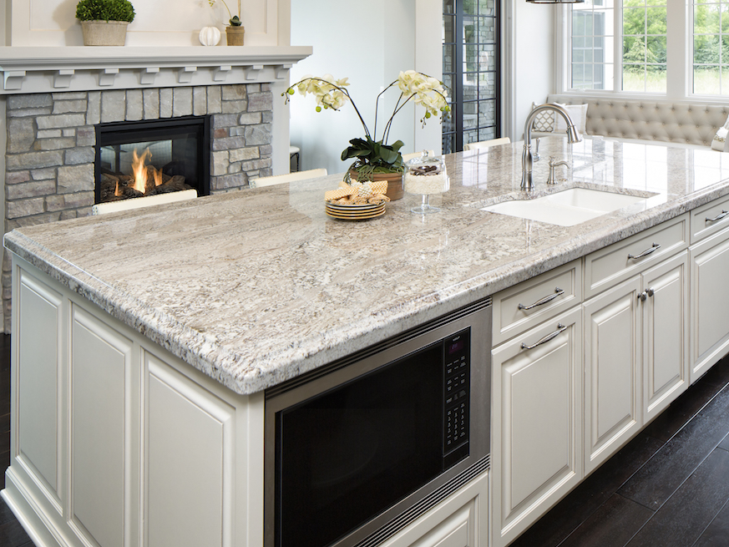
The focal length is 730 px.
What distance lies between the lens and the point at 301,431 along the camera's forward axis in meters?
1.40

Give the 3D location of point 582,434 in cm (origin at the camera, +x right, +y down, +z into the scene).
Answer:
(68, 50, 221)

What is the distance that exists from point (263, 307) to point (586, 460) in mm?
1265

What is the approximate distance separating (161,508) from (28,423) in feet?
2.97

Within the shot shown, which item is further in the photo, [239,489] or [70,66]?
[70,66]

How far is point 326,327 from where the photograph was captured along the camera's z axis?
142 cm

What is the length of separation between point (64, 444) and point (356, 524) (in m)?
0.94

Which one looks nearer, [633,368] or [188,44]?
[633,368]

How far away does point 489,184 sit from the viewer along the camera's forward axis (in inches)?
117

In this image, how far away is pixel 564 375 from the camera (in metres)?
2.09

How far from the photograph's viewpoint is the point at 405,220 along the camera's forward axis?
2.40 metres

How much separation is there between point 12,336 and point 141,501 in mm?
961

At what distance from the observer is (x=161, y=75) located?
4.34 m

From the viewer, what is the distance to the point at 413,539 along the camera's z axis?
5.48 feet

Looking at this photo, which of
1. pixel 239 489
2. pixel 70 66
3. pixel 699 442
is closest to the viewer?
pixel 239 489

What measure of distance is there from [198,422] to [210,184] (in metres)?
3.51

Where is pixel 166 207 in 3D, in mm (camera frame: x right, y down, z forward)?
(-706, -235, 2666)

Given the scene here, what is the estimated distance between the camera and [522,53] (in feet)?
25.7

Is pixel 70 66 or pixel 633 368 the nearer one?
pixel 633 368

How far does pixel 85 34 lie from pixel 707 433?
3.58m

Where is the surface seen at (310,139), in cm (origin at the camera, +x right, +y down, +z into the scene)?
(-52, -129, 712)

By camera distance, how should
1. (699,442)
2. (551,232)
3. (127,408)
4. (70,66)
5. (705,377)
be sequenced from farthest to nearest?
(70,66)
(705,377)
(699,442)
(551,232)
(127,408)

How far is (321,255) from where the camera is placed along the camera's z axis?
6.52 ft
